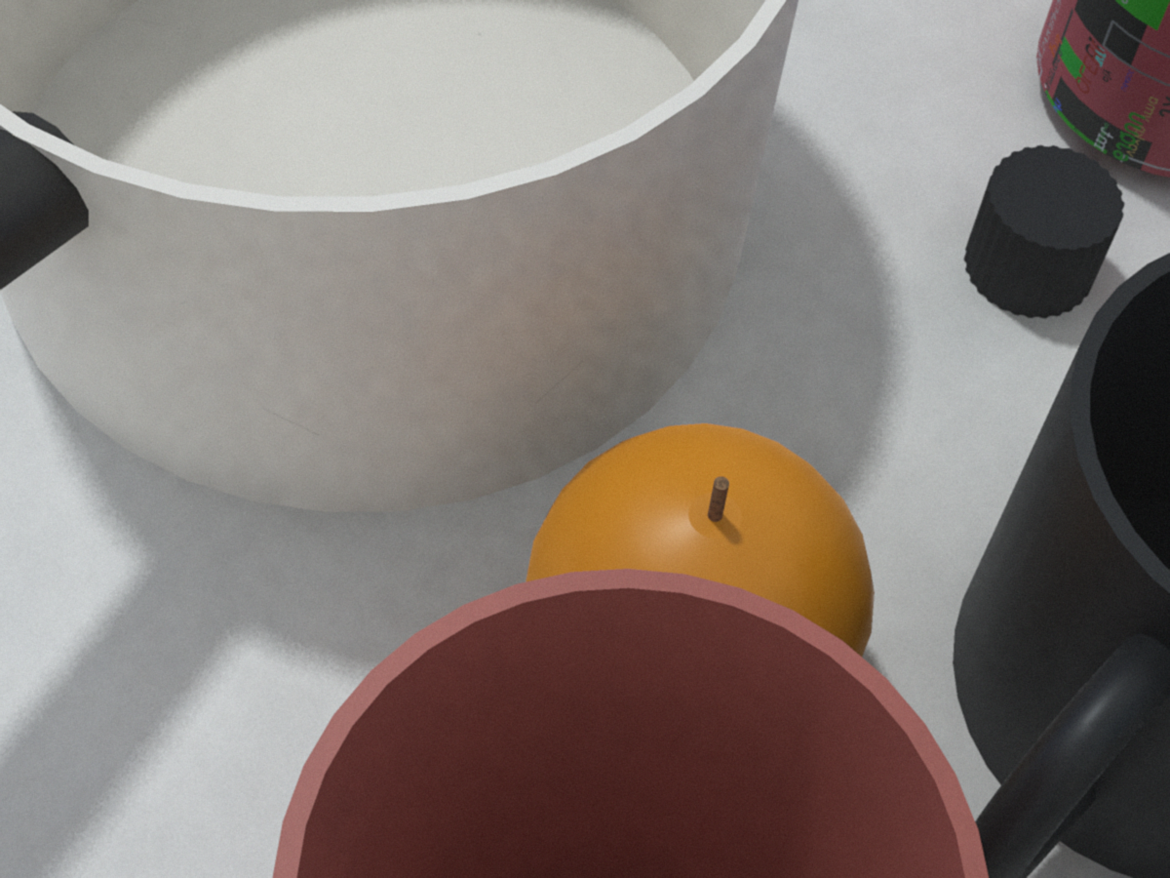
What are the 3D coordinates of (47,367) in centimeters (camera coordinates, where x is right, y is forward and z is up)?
(-10.9, 37.0, 1.4)

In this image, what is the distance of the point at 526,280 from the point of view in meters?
0.309

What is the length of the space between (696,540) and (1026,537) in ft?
0.180

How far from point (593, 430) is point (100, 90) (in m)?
0.144

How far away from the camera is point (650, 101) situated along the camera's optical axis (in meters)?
0.421

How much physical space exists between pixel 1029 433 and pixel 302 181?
0.543ft

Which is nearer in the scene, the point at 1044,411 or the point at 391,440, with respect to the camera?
the point at 391,440

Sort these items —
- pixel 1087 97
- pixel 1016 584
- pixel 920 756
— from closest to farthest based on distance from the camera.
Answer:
pixel 920 756, pixel 1016 584, pixel 1087 97

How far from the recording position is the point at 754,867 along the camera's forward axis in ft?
0.954

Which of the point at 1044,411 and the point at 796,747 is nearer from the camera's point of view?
the point at 796,747

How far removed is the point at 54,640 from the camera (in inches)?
13.58

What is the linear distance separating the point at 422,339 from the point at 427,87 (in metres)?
0.124

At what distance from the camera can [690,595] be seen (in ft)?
0.824

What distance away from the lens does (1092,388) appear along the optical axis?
31.6 centimetres

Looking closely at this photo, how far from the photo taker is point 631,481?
307mm

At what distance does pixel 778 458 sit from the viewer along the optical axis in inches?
12.32

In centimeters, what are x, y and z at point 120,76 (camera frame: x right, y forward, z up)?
(-10.6, 41.8, 8.3)

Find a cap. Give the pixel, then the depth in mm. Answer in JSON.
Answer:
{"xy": [1042, 230], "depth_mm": 379}
